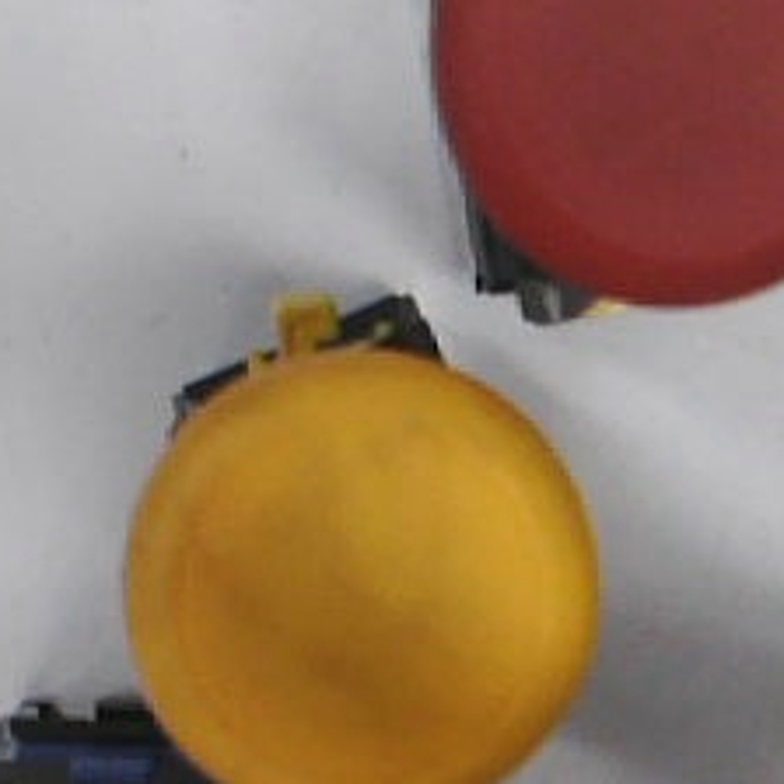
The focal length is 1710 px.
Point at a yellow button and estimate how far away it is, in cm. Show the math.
Location: (362, 575)
Opposite edges: (127, 586), (596, 586)
Size in the image = 596 − 127 = 469 px
True size ≈ 3.8 cm
Depth = focal length × true size ÷ size in the image = 1710 × 3.8 ÷ 469 = 13.9 cm
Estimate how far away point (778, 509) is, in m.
0.214
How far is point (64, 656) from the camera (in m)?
0.210
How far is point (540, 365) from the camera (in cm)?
20.8
